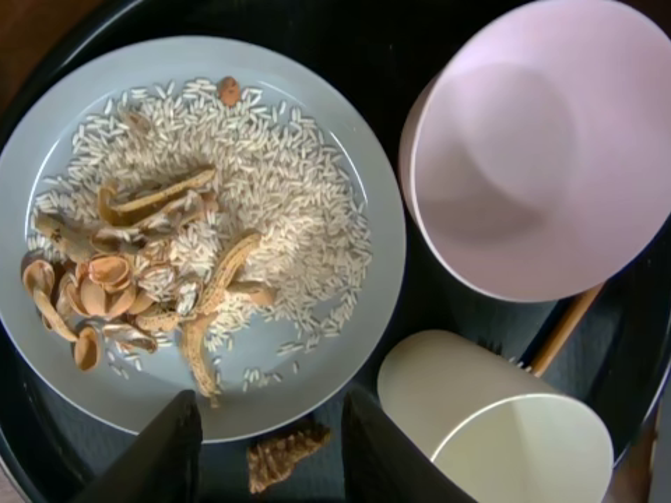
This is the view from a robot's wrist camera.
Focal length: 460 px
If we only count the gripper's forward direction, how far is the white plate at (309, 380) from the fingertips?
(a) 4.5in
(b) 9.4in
(a) 4.5in
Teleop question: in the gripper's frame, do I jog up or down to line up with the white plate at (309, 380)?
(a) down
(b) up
(a) down
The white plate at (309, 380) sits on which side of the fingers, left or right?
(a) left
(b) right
(b) right
